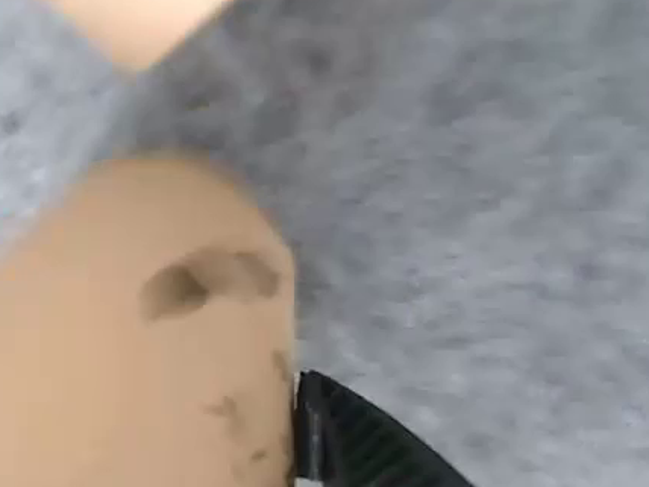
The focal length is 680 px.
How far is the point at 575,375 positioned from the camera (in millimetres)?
163

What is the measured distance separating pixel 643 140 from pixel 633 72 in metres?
0.014

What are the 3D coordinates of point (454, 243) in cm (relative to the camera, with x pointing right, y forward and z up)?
(2.9, 15.2, 0.0)

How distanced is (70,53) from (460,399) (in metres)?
0.117

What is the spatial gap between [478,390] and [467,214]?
1.81 inches

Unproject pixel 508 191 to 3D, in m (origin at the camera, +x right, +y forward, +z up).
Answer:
(0.040, 0.147, 0.011)

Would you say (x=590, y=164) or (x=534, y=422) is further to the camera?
(x=534, y=422)

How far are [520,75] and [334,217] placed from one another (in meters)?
0.048

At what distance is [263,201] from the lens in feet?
0.497

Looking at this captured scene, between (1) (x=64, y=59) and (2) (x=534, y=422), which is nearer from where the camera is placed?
(1) (x=64, y=59)

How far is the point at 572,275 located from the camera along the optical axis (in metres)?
0.153

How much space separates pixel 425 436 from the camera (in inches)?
6.74

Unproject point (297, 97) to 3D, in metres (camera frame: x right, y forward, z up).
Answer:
(-0.005, 0.143, 0.030)

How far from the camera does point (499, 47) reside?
136 mm

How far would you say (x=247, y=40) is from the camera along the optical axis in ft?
0.456

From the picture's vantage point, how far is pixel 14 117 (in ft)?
0.489

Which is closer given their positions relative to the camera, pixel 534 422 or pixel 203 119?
pixel 203 119

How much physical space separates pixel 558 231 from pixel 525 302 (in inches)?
0.72

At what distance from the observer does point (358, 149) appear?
14.6 centimetres

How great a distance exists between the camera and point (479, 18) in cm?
13.5
